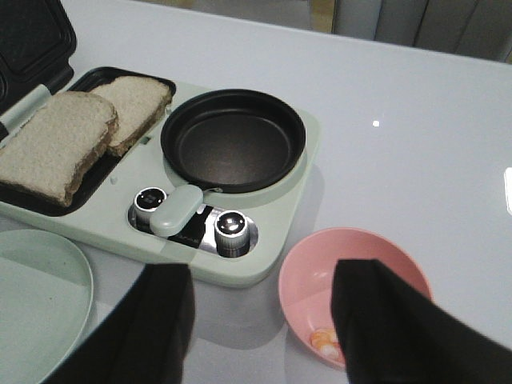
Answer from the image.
- If fog creeps into the image from the top edge, which of the slice seen at 45,162 or the lid seen at 38,39 is swallowed first?
A) the lid
B) the slice
- A) the lid
- If the robot turned its wrist camera as little as possible so that the lid seen at 38,39 just slipped out of view, would it turn left or right?
A) left
B) right
- B) right
- Could the gripper sweep through the whole left half of the photo and hit the slice seen at 45,162?
A) yes
B) no
- A) yes
- Is the lid seen at 38,39 less or more of a hazard to an arm working on the right side of the view than to one on the left?
A) more
B) less
- B) less
